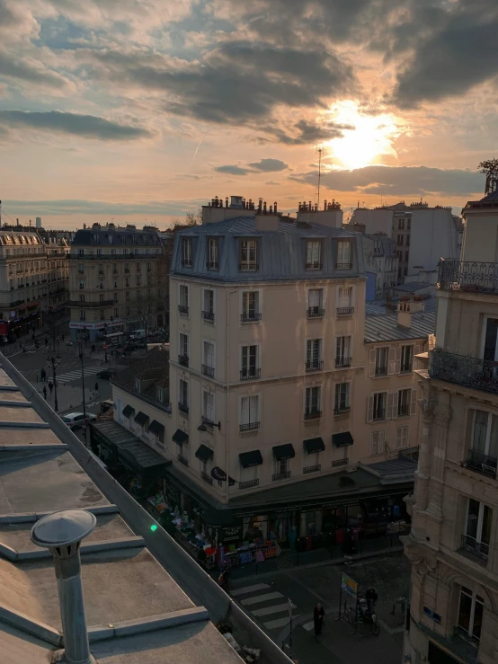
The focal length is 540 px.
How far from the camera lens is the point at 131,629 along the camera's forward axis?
5449 mm

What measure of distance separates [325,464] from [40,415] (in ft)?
56.6

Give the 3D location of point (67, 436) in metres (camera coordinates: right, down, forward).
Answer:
(-3.71, 2.13, 11.06)

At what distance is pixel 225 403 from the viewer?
933 inches

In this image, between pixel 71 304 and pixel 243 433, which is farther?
pixel 71 304

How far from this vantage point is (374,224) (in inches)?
3086

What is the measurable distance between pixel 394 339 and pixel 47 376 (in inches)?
1421

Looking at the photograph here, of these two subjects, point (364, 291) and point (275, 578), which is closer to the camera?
point (275, 578)

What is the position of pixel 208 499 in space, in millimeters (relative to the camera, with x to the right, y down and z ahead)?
(-1821, 7613, 24625)

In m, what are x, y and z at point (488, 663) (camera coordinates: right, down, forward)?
(6.07, 8.41, 13.71)

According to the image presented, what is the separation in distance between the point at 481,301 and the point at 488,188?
3.76m

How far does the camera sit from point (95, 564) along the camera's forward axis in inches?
263

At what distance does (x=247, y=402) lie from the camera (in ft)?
79.7

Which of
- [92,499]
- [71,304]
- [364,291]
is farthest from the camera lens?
[71,304]

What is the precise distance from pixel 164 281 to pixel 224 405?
183ft

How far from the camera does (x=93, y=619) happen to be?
559 cm

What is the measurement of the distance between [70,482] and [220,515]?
15.5 metres

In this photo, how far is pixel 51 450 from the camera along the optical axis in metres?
10.3

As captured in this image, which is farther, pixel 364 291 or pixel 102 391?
pixel 102 391

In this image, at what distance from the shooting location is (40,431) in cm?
1138

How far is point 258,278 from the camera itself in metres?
23.8

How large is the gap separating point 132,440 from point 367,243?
1657 inches

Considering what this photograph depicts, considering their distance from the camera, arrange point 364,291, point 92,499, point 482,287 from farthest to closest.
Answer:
point 364,291 > point 482,287 > point 92,499
